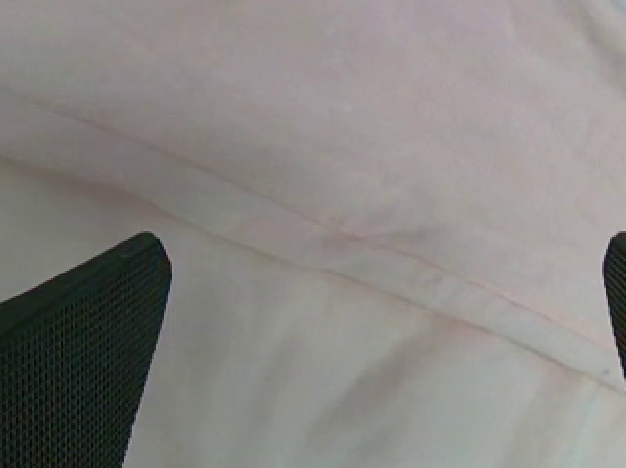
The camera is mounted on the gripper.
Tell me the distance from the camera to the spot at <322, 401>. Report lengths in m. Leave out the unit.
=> 0.233
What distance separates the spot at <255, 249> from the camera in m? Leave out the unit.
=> 0.217
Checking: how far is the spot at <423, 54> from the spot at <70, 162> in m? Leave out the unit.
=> 0.100
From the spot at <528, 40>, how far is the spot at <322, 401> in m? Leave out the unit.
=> 0.125
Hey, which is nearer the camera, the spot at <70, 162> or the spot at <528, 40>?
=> spot at <70, 162>
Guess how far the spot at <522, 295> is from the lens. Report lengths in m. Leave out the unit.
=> 0.248
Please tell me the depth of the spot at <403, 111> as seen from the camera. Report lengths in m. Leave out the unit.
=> 0.221
